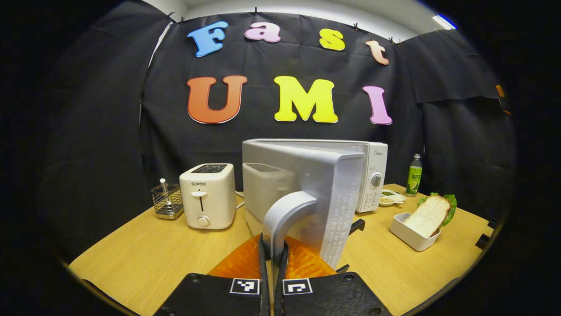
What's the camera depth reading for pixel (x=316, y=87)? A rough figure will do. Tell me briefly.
Maybe 794 millimetres.

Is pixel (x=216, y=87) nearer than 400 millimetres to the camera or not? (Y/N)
N

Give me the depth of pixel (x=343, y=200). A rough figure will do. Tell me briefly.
About 113 millimetres.

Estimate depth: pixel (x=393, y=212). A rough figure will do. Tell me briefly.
That's 431 millimetres.

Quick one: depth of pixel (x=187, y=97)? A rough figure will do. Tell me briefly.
Its depth is about 663 millimetres.

